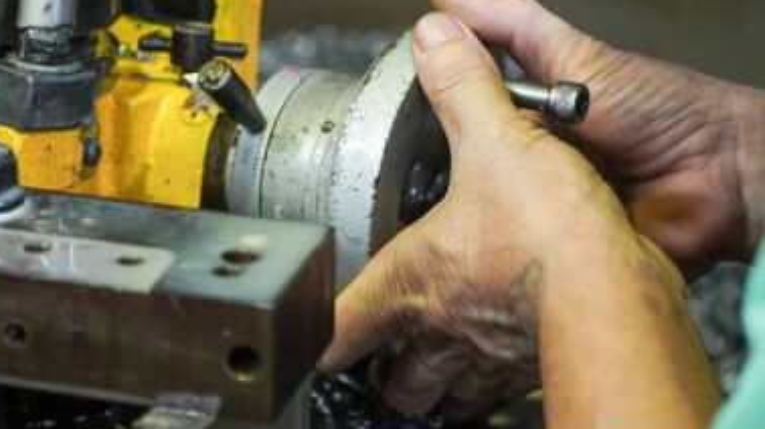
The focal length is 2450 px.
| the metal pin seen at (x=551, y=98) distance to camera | 48 in |
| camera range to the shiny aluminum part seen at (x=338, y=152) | 47 in |
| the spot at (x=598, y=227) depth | 44 in |
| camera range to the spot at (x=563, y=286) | 43 in |
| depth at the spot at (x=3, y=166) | 40 in |
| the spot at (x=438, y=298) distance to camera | 48 in |
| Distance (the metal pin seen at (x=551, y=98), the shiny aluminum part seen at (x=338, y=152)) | 4 in |
